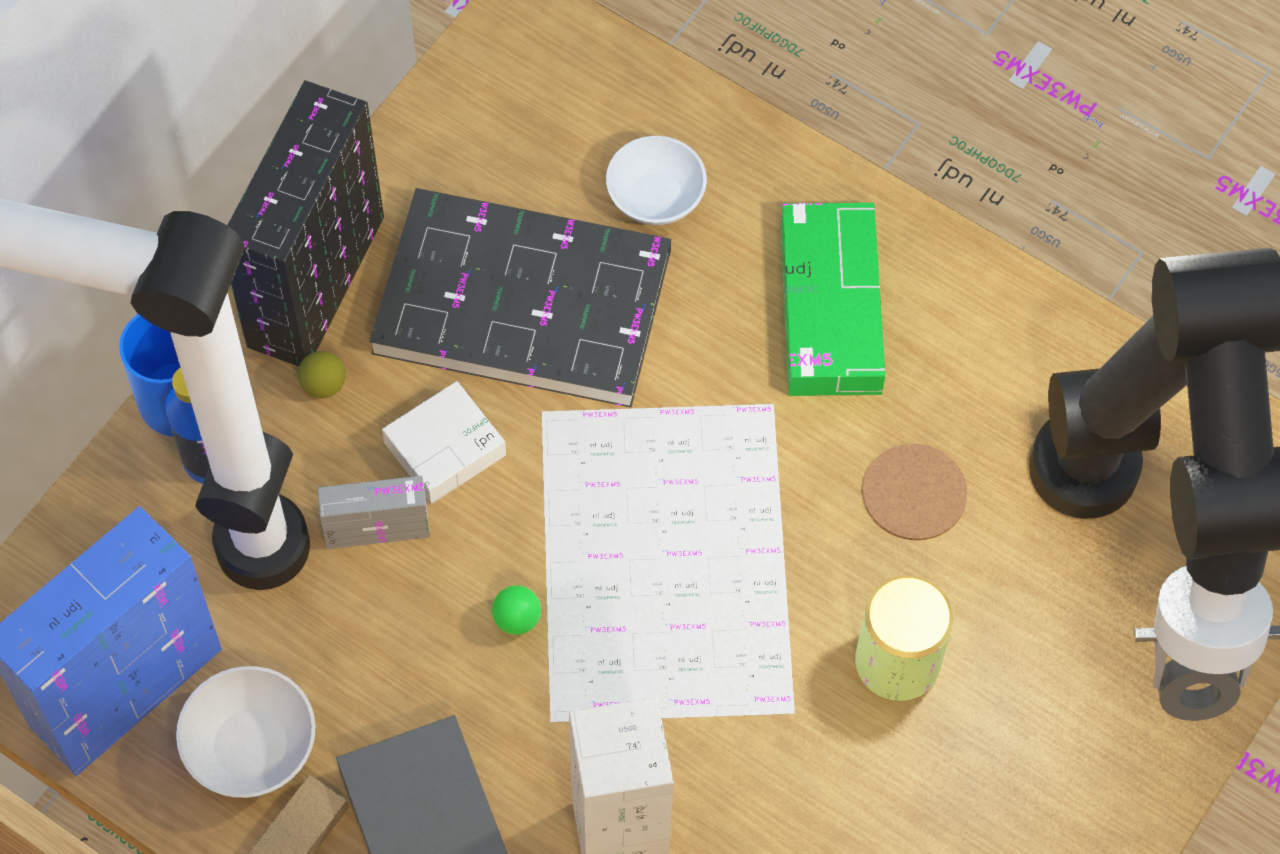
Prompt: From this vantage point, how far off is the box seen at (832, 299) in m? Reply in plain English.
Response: Maybe 2.57 meters.

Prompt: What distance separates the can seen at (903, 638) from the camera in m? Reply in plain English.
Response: It's roughly 2.35 meters from the lens.

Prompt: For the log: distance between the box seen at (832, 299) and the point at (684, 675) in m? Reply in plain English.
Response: Approximately 0.38 meters.

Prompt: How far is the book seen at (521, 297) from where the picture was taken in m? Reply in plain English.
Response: It's 2.59 meters away.

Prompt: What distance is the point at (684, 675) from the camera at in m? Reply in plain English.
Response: 2.45 meters, roughly.

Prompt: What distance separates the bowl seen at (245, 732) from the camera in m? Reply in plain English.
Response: Approximately 2.42 meters.

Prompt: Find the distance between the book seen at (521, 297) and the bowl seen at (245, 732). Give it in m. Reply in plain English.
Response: Estimated: 0.47 meters.

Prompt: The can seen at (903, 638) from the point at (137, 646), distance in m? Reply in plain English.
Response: Somewhere around 0.63 meters.

